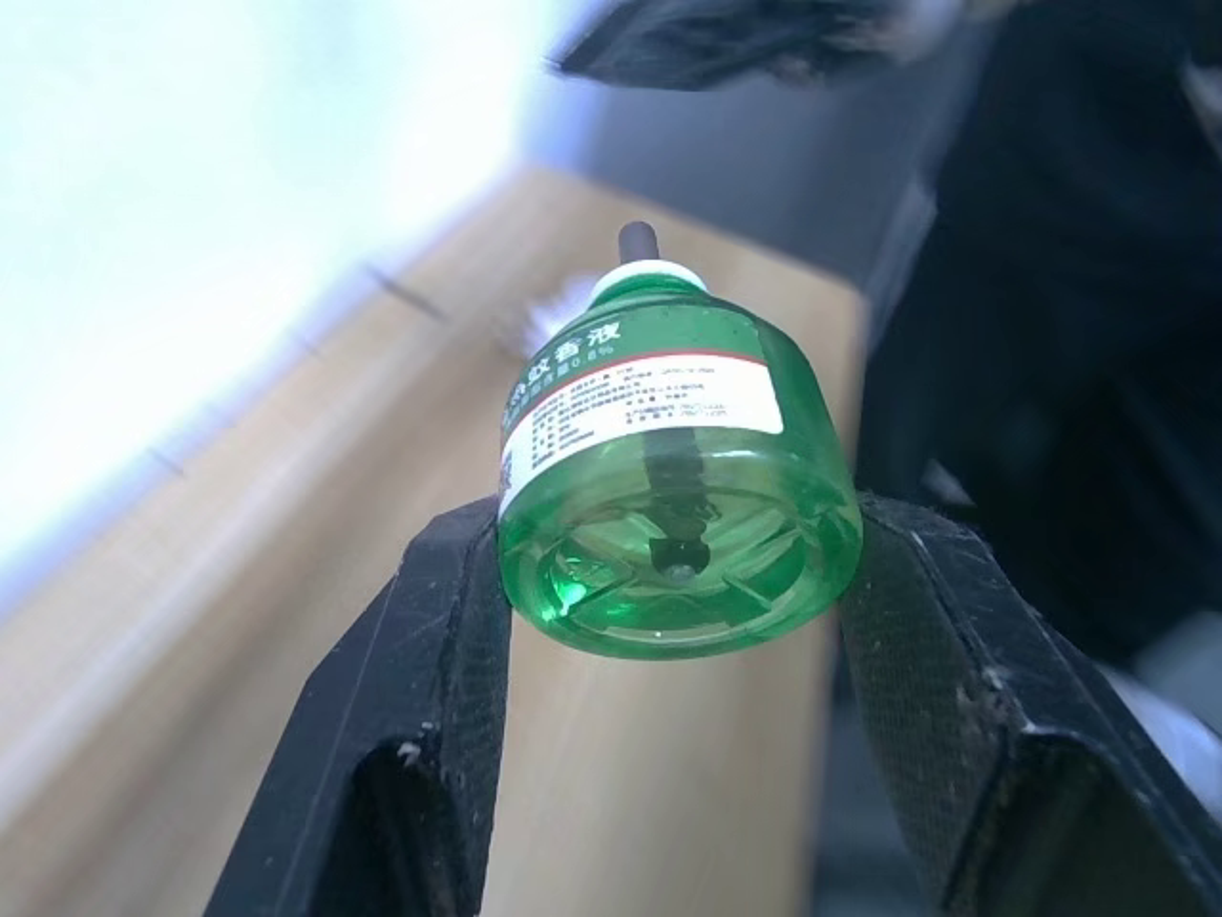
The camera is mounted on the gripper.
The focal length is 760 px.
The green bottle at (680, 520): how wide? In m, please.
0.046 meters
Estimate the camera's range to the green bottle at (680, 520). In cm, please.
8.0 centimeters
